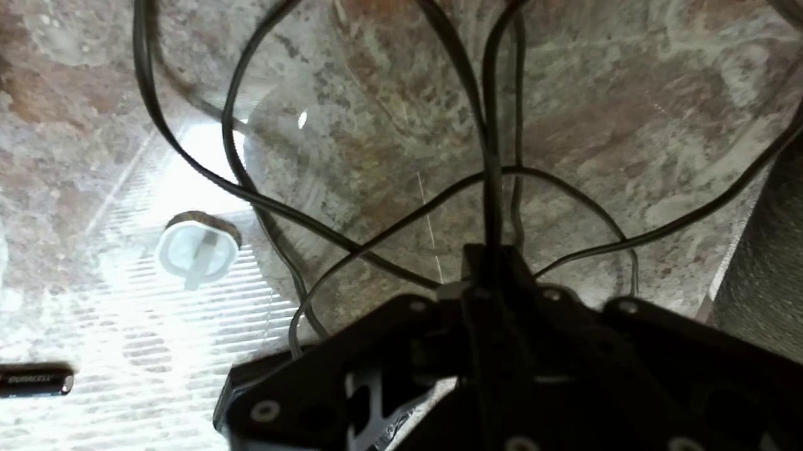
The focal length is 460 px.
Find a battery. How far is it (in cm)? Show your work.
Pixel: (36, 379)
Edges: (36, 362), (38, 396)
Size in pixels = sqrt((38 - 36)^2 + (396 - 362)^2) = 34 px
Physical size: about 1.9 cm
Depth = focal length * physical size / size in pixels = 460 * 1.9 / 34 = 25.7 cm
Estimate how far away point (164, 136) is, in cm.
19.0
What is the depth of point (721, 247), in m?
0.266
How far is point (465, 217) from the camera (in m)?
0.235
